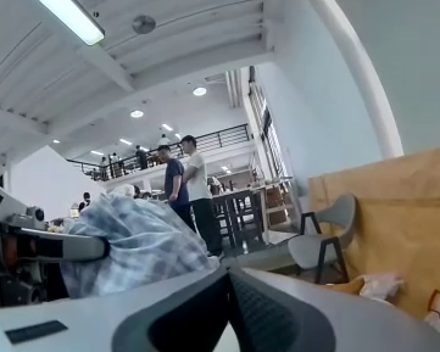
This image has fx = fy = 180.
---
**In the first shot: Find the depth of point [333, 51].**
Looks like 3.2 ft.

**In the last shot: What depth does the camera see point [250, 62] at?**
Roughly 7.0 ft from the viewpoint.

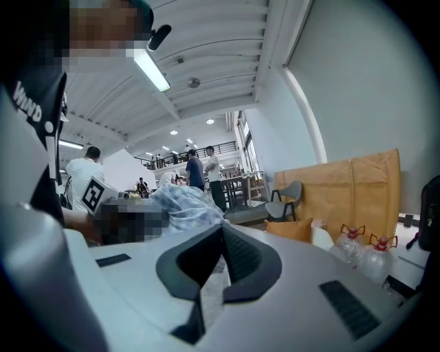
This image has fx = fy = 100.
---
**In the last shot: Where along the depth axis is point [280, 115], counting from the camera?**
I'd say 4.6 ft.

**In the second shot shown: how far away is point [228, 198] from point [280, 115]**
Roughly 6.9 ft.

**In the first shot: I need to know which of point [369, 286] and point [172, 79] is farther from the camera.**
It's point [172, 79].

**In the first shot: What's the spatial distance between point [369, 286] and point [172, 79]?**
Best guess: 8.8 ft.

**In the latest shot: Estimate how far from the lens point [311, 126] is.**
Estimated at 3.1 ft.

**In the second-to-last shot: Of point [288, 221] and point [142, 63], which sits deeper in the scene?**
Point [288, 221], it's more distant.

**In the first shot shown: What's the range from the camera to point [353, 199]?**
About 3.5 ft from the camera.

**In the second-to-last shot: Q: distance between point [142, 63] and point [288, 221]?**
About 10.6 ft apart.

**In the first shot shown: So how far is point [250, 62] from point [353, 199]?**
6.5 ft

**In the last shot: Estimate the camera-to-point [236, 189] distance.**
About 8.8 ft from the camera.

